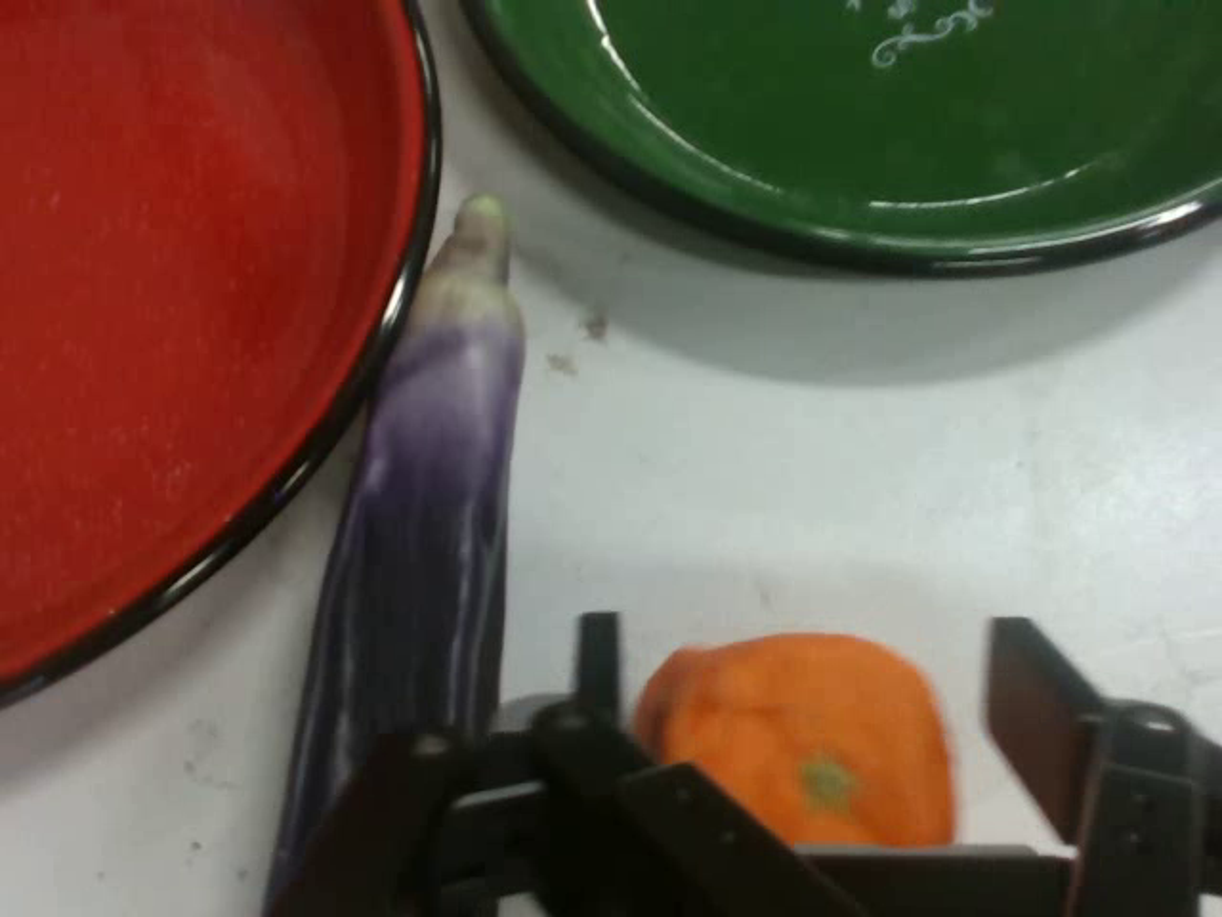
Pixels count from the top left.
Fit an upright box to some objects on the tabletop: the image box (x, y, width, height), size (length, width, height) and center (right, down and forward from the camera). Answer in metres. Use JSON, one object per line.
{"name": "purple eggplant", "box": [269, 197, 256, 699], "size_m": [0.129, 0.031, 0.035], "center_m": [-0.034, 0.013, 0.225]}

